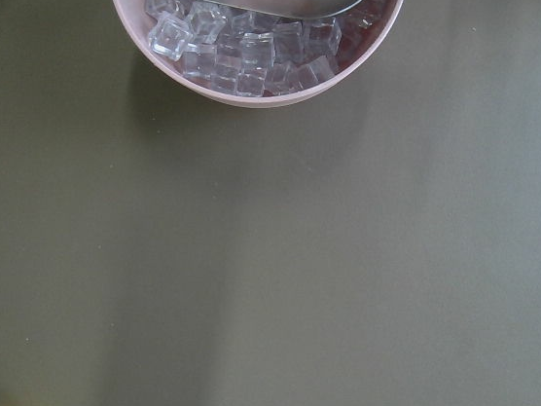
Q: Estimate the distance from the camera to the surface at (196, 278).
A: 37.3 centimetres
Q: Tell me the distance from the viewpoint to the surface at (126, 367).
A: 36.7 centimetres
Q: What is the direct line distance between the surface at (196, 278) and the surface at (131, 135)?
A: 13.3 centimetres
